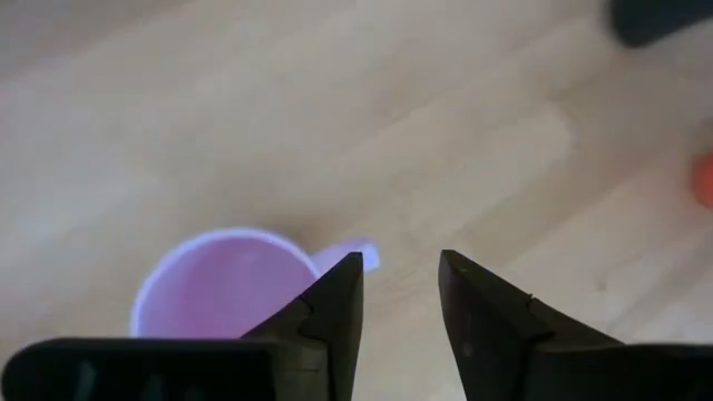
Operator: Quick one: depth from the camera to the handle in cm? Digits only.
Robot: 27.2
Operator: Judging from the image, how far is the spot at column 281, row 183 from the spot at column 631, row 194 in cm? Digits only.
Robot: 31.2
